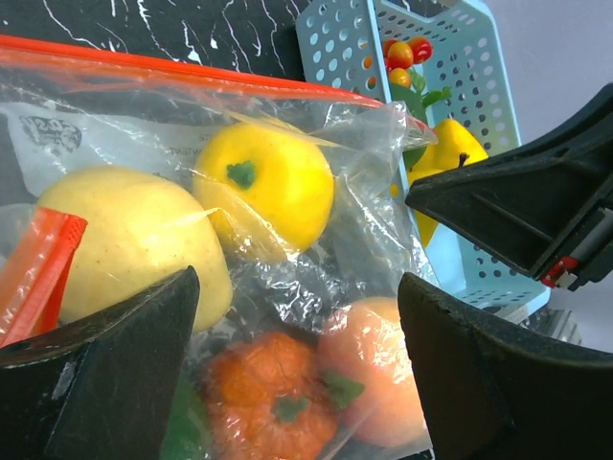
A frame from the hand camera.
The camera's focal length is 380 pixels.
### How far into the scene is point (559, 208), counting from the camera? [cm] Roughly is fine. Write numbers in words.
Nineteen centimetres.

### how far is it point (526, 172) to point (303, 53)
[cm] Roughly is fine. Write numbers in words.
Nineteen centimetres.

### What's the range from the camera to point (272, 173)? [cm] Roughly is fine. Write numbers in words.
Nineteen centimetres.

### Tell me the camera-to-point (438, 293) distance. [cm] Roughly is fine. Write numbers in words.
Eleven centimetres.

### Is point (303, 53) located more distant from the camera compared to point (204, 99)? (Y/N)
Y.

